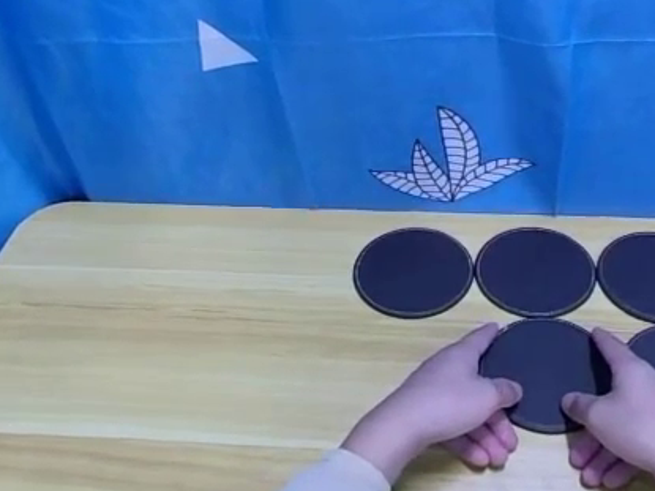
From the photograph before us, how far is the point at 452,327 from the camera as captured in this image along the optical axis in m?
0.645

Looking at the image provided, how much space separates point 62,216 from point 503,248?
1.473 feet

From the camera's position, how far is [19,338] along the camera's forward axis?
2.338 feet

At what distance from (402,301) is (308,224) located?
0.467 ft

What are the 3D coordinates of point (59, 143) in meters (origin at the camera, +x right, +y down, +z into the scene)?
(-0.262, -0.115, 0.776)

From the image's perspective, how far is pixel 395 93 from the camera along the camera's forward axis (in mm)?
630

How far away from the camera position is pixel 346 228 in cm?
74.4

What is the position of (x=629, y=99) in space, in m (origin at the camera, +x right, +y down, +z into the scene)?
(0.254, -0.134, 0.589)

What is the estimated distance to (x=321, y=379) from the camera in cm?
63.1

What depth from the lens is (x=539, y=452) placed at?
1.845ft

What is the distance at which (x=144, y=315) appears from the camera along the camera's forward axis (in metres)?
0.706

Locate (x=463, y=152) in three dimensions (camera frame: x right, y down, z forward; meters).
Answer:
(0.126, -0.095, 0.679)

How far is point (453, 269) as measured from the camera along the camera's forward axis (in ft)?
2.256

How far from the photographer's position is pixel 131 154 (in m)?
0.754
